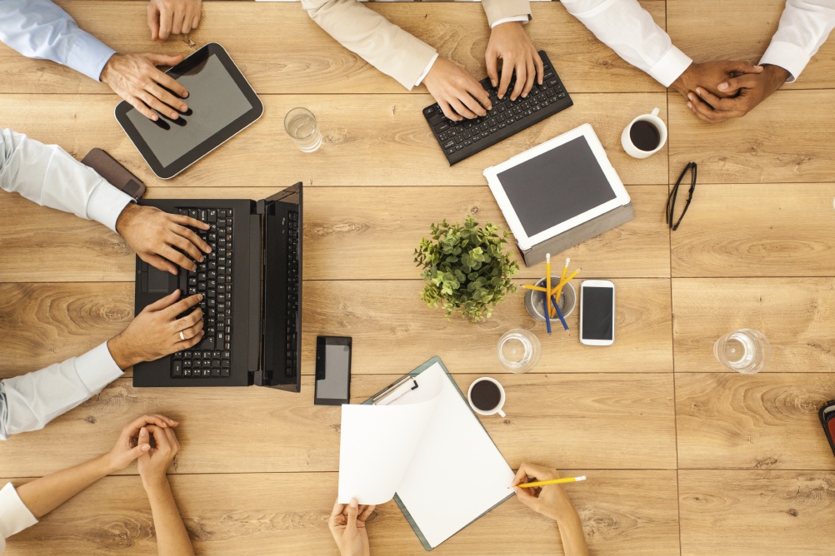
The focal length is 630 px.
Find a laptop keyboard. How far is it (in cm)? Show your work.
Location: (213, 299)
Opposite edges: (204, 377), (217, 208)
Span in the image = √((217 - 204)² + (377 - 208)²) = 169 px
Real span ≈ 34.4 cm
Distance = focal length · real span / span in the image = 630 · 34.4 / 169 = 128.2 cm
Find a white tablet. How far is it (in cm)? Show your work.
Location: (556, 186)
Opposite edges: (501, 208), (611, 165)
Span in the image = √((611 - 501)² + (208 - 165)²) = 118 px
Real span ≈ 24.0 cm
Distance = focal length · real span / span in the image = 630 · 24.0 / 118 = 128.1 cm
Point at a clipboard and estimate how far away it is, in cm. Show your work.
Location: (402, 391)
Opposite edges: (411, 373), (456, 533)
Span in the image = √((456 - 411)² + (533 - 373)²) = 166 px
Real span ≈ 34.1 cm
Distance = focal length · real span / span in the image = 630 · 34.1 / 166 = 129.4 cm
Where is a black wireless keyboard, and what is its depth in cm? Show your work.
Location: (498, 115)
Opposite edges: (438, 143), (563, 88)
Span in the image = √((563 - 438)² + (143 - 88)²) = 137 px
Real span ≈ 28.5 cm
Distance = focal length · real span / span in the image = 630 · 28.5 / 137 = 131.1 cm
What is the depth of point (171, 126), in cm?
131.9
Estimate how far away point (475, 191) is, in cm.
132.1
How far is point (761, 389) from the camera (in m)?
1.31
